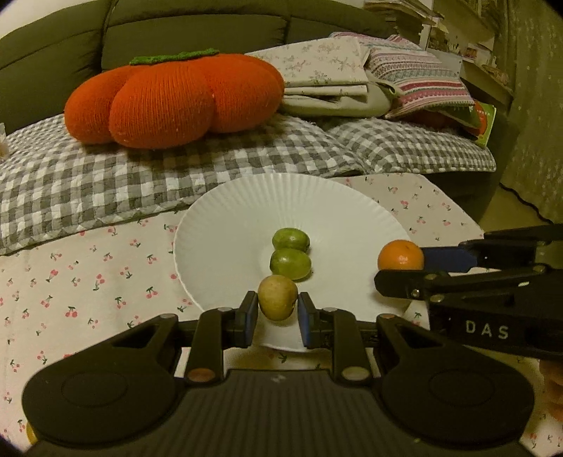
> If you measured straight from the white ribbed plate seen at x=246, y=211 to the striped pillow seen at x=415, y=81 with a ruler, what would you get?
Best guess: 52.4 centimeters.
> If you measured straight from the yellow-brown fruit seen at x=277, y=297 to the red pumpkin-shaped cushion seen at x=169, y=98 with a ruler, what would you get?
Best guess: 23.5 centimeters.
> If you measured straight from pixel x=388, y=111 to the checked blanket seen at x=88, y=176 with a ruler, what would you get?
Best guess: 57.8 centimeters.
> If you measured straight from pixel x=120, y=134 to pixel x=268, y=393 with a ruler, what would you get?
Best guess: 28.9 centimeters.
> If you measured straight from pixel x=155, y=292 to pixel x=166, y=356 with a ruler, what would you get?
Best guess: 14.7 centimeters.
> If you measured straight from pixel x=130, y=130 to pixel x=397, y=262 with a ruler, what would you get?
Best guess: 28.0 centimeters.
